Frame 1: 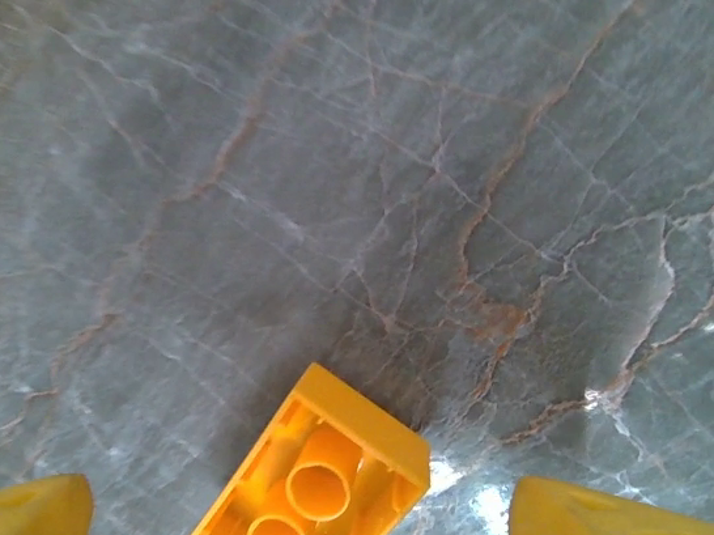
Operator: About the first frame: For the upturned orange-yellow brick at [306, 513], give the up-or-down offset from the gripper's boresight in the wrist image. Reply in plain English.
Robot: In the gripper frame, the upturned orange-yellow brick at [306, 513]'s up/down displacement from the approach line is 0.4 inches down.
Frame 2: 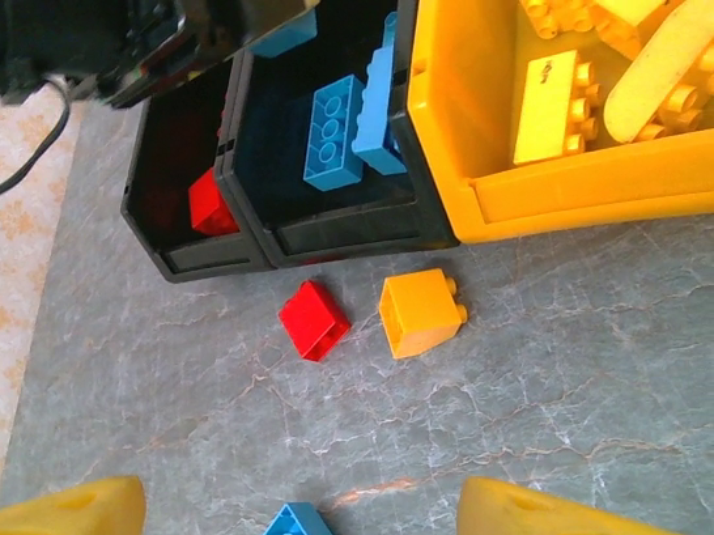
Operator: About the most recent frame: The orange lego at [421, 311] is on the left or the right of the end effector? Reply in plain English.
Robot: The orange lego at [421, 311] is positioned to the gripper's right.
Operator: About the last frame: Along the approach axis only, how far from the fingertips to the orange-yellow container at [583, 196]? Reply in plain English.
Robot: For the fingertips to be even with the orange-yellow container at [583, 196], the arm must advance 4.8 inches.
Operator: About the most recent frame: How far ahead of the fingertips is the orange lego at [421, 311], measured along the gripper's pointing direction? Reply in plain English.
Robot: Along where the gripper points, the separation between its tips and the orange lego at [421, 311] is 5.9 inches.
